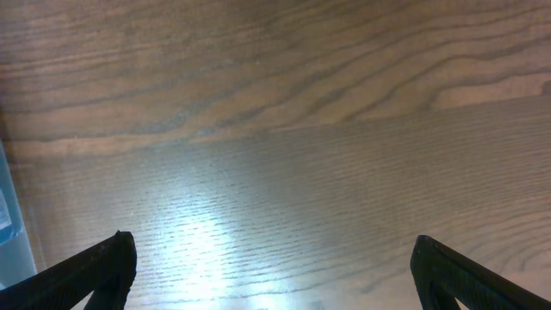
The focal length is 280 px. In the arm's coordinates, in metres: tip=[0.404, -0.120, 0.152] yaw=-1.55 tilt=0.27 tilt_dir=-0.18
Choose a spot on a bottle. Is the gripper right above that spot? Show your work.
Bottle: pixel (18, 268)
Spot straight below the gripper: (264, 163)
Gap right in the picture ≈ -0.230 m
Gap up in the picture ≈ -0.101 m
Picture right, in the arm's axes = (cos(yaw), sin(yaw)) = (cos(-1.55), sin(-1.55)) = (0.021, -1.000)
Picture up, in the arm's axes = (-sin(yaw), cos(yaw)) = (1.000, 0.021)
Move = gap right * picture right + gap up * picture up = -0.230 * (0.021, -1.000) + (-0.101) * (1.000, 0.021) = (-0.106, 0.228) m
Goal = tip + move = (0.404, -0.120) + (-0.106, 0.228) = (0.298, 0.108) m
Length of the move = sqrt((-0.106)^2 + 0.228^2) = 0.251 m
Lined up (within 0.02 m)? 0.251 >= 0.02, so no
